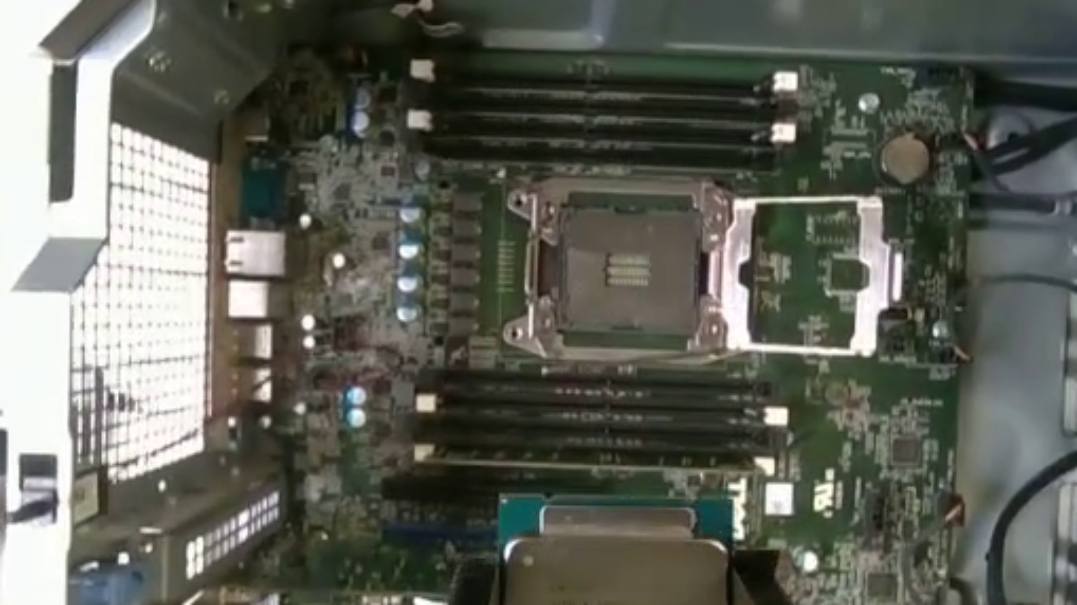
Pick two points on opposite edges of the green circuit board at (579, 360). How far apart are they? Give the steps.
Physical size ≈ 27.8 cm
Edge pixels: (303, 358), (959, 365)
Apparent size = √((959 − 303)² + (365 − 358)²) = 656 px
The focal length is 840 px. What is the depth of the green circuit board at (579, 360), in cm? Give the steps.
Depth = focal length × physical size / apparent size = 840 × 27.8 / 656 = 35.6 cm
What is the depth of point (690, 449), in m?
0.355
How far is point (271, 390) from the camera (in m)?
0.351
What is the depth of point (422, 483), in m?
0.357
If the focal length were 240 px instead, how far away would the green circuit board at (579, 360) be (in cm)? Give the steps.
Depth = focal length × physical size / apparent size = 240 × 27.8 / 656 = 10.2 cm
